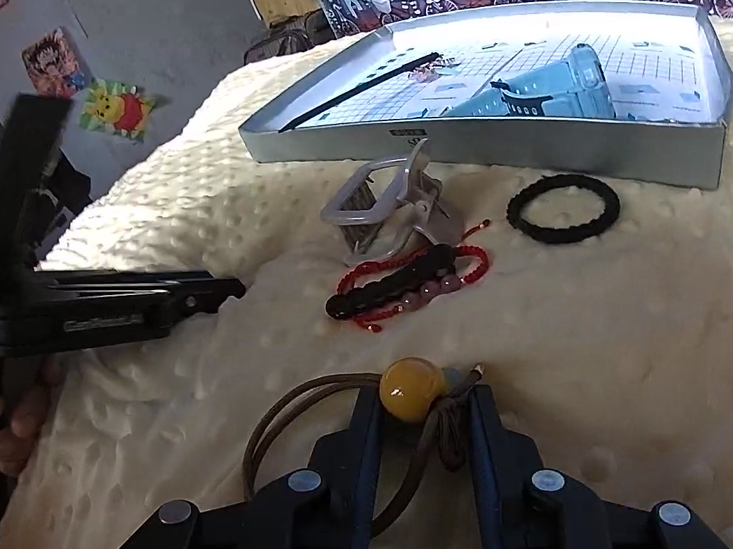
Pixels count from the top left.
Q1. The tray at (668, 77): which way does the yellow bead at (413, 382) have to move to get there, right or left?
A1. right

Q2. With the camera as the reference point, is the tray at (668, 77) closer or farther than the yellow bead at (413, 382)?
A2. farther

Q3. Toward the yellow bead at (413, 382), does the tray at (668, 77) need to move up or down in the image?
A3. down

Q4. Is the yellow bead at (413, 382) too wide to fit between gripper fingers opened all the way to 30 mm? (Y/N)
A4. N

